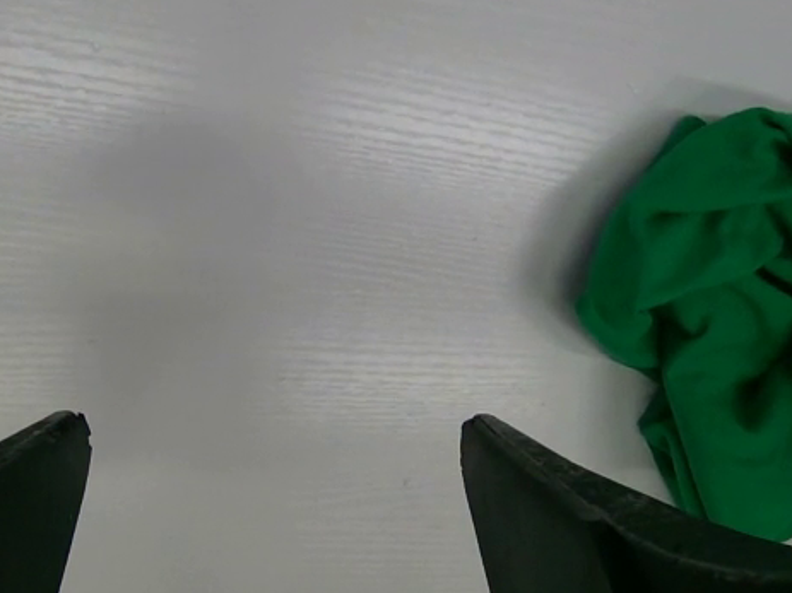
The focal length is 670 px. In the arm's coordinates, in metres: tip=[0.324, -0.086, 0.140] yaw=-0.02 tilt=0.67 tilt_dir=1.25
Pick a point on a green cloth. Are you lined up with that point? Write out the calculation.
Green cloth: pixel (714, 293)
Where the gripper would land if lowered straight down: (217, 313)
Gap right in the image: about 0.213 m
Gap up in the image: about 0.003 m
Image right, in the arm's axes = (cos(yaw), sin(yaw)) = (cos(-0.02), sin(-0.02)) = (1.000, -0.020)
Image up, in the arm's axes = (-sin(yaw), cos(yaw)) = (0.020, 1.000)
Move = gap right * image right + gap up * image up = 0.213 * (1.000, -0.020) + 0.003 * (0.020, 1.000) = (0.213, -0.001) m
New position = tip + move = (0.324, -0.086) + (0.213, -0.001) = (0.537, -0.087) m
Distance to move = sqrt(0.213^2 + (-0.001)^2) = 0.213 m
Lined up (within 0.02 m)? 0.213 >= 0.02, so no
